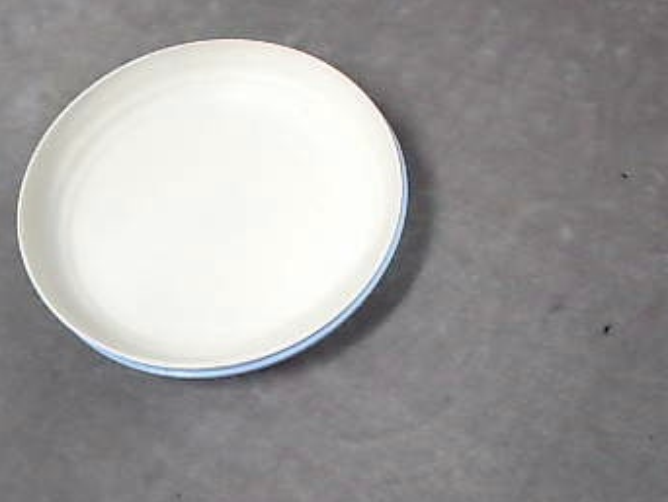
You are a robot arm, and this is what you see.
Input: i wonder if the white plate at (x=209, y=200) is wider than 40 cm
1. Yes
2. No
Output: 2
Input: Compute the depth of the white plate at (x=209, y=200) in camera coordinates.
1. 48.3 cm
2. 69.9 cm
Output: 1
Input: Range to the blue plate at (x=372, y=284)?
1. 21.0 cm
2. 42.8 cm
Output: 2
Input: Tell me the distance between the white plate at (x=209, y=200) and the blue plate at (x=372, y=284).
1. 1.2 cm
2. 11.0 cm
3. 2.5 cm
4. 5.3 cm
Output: 2
